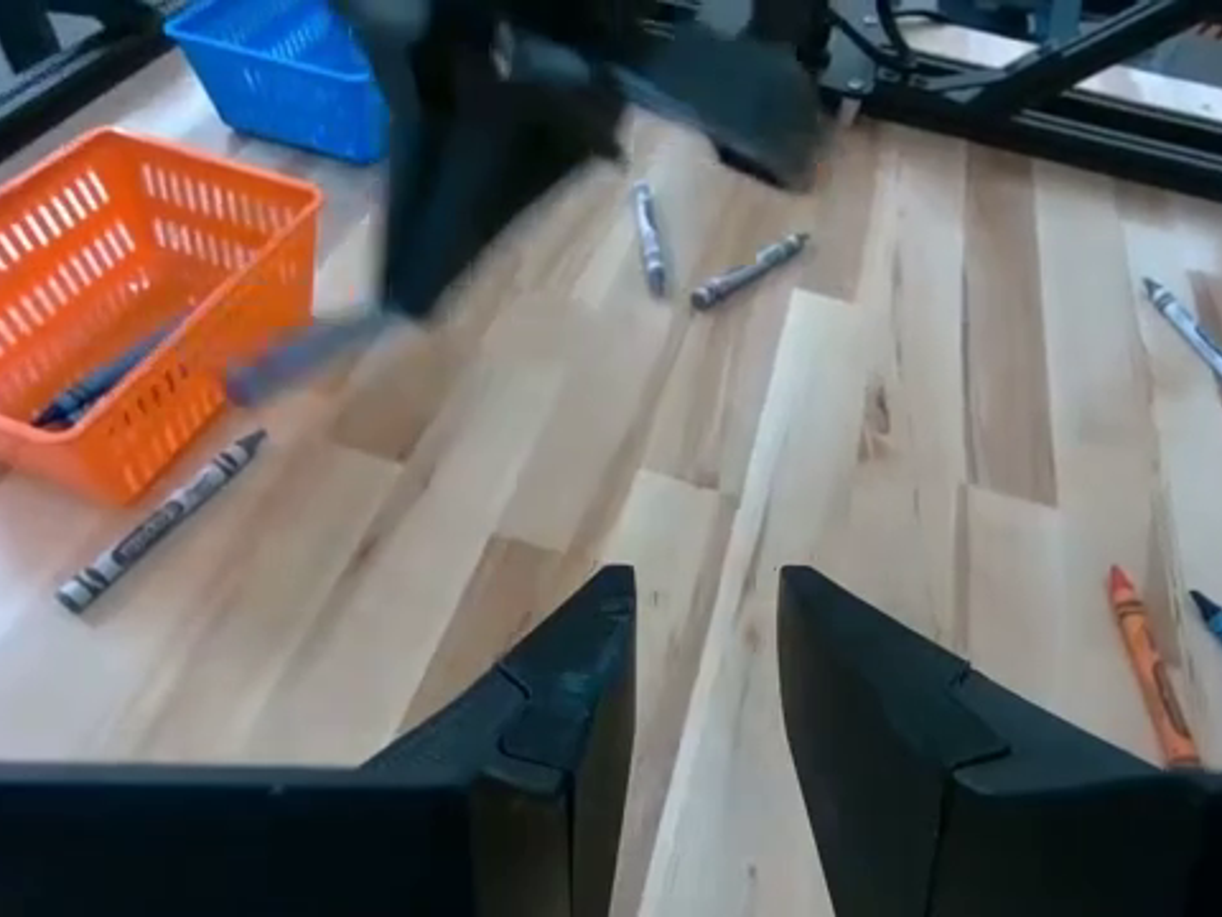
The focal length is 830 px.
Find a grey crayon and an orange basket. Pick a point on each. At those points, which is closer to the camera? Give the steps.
Grey crayon: at (92, 582), depth: about 27.8 cm
Orange basket: at (143, 233), depth: about 37.9 cm
Depths: 27.8 < 37.9
Closer to the camera: grey crayon
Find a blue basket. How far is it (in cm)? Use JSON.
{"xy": [332, 110], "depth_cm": 42.5}
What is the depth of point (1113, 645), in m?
0.312
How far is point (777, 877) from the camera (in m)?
0.248
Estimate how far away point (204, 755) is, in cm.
25.2
